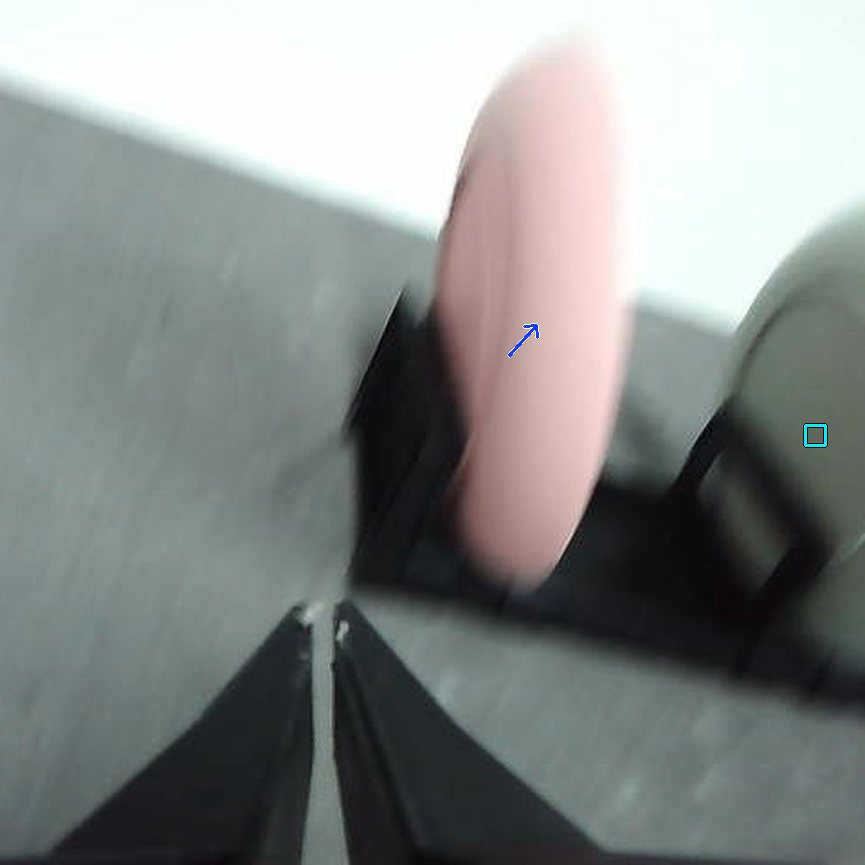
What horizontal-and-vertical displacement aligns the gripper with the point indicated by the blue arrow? 65 millimeters to the right, 13 millimeters up
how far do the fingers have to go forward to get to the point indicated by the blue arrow ~146 millimeters
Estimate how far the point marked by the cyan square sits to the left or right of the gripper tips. 215 millimeters to the right
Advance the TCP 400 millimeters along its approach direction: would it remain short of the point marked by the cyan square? nope
